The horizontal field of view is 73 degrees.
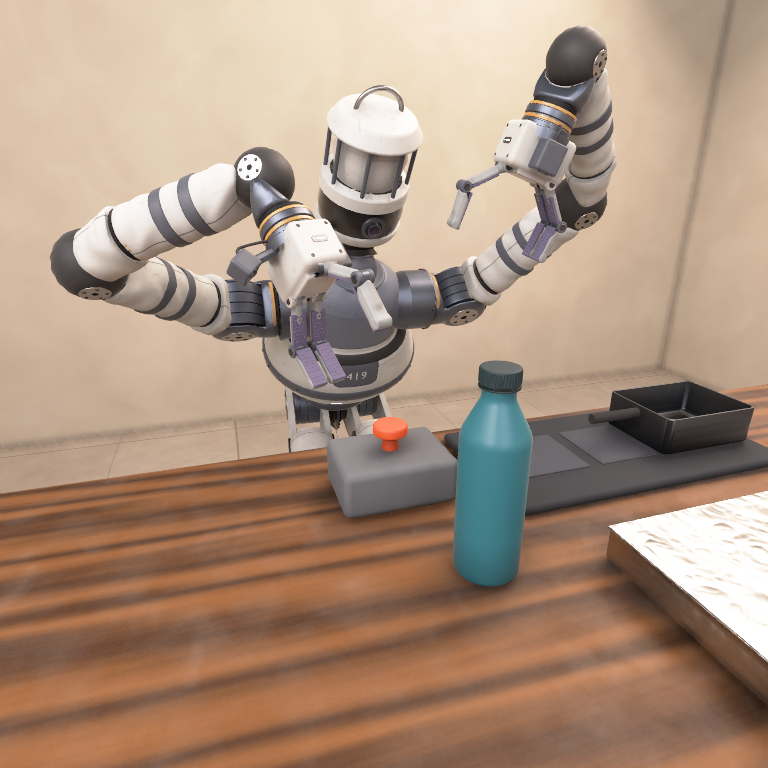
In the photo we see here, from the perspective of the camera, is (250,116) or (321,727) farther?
(250,116)

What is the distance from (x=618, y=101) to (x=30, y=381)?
3.060 meters

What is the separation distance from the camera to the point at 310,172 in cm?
227.3

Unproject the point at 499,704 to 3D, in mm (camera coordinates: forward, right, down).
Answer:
(323, 72, 200)

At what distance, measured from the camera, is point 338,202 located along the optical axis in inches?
31.96

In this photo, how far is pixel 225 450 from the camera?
7.370 feet

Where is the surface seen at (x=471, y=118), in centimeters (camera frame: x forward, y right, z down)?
(240.4, 40.7, -123.5)

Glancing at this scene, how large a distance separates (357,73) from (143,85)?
0.857 m

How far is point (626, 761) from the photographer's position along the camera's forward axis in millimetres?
291

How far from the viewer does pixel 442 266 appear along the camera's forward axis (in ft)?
8.546

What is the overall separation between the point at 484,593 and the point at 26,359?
7.856 ft

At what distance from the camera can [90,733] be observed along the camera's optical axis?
0.307 metres

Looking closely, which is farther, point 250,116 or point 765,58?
point 765,58

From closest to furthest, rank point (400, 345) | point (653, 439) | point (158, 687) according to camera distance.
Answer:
point (158, 687) < point (653, 439) < point (400, 345)

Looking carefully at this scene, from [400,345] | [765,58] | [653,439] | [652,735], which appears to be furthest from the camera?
[765,58]

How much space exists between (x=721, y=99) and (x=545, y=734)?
3368 millimetres

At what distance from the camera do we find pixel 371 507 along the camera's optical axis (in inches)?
19.81

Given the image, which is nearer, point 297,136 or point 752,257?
point 297,136

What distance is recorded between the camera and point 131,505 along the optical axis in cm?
53.0

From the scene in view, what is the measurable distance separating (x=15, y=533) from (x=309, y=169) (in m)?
2.084

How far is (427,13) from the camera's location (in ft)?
7.228

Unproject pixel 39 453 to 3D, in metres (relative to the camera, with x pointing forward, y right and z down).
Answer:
(2.224, -1.482, 0.299)

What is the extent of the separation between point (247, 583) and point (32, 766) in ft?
0.548
